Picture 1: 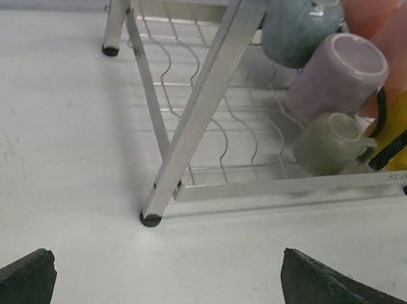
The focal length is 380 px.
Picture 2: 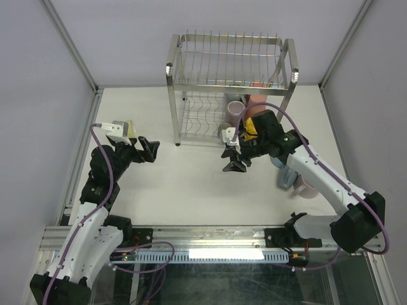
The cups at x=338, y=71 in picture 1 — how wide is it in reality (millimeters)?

81

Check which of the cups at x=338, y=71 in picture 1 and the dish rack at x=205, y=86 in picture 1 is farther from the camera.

cups

